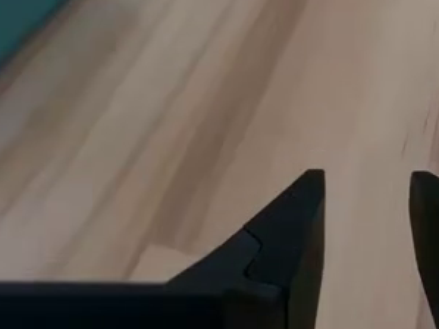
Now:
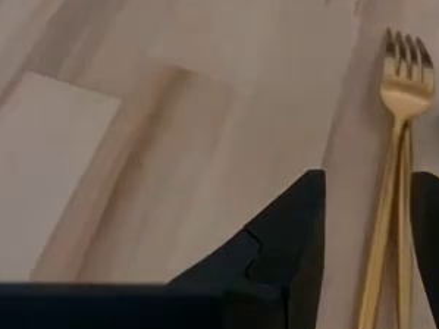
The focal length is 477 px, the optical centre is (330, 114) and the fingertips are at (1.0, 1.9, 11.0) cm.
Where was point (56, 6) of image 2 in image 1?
[169, 177]
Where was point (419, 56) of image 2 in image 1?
out of view
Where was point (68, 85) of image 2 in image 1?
[179, 254]
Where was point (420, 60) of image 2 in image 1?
out of view
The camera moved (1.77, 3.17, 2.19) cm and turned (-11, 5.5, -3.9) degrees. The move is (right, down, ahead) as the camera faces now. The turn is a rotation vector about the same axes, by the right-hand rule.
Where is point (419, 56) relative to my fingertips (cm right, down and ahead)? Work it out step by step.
Match in image 1: out of view, so can't triangulate
Depth by eye ≈ 24.4 cm
Right of the camera = (x - centre x) × depth / focal length = (419 - 330) × 24.4 / 477 = 4.6 cm
Down from the camera = (y - centre y) × depth / focal length = (56 - 114) × 24.4 / 477 = -3.0 cm
From the fingertips = (right, down, depth) - fingertips = (4.6, -3.0, 24.4) - (1.0, 1.9, 11.0) = (3.6, -4.9, 13.4) cm
Between the fingers? no
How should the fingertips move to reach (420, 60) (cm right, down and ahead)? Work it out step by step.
Match in image 1: out of view, so can't triangulate
Depth by eye ≈ 24.1 cm
Right of the camera = (x - centre x) × depth / focal length = (420 - 330) × 24.1 / 477 = 4.5 cm
Down from the camera = (y - centre y) × depth / focal length = (60 - 114) × 24.1 / 477 = -2.7 cm
From the fingertips = (right, down, depth) - fingertips = (4.5, -2.7, 24.1) - (1.0, 1.9, 11.0) = (3.5, -4.6, 13.1) cm
Between the fingers? no
